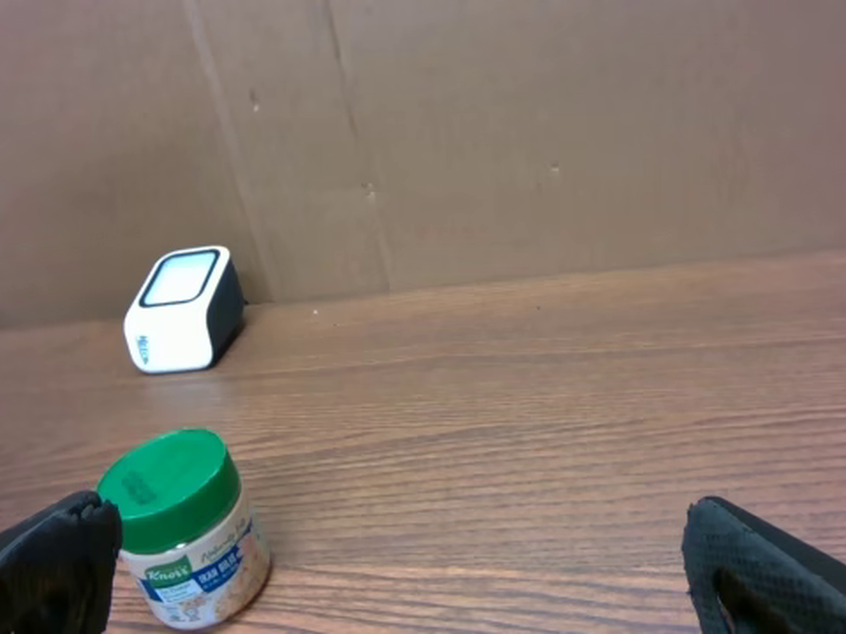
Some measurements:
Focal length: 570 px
Input: If I want the fingers aimed exactly at the label at pixel (x=208, y=573), how do I shift them without going forward, in cm?
Output: 10.2 left, 16.2 down
Input: Would the hand remain short of the green lid at pixel (x=166, y=488) following a 30 centimetres forward move along its axis? Reply YES or NO.
Output: NO
Input: How much approach distance remains between the fingertips and the label at pixel (x=208, y=573), in cm?
Output: 13.0
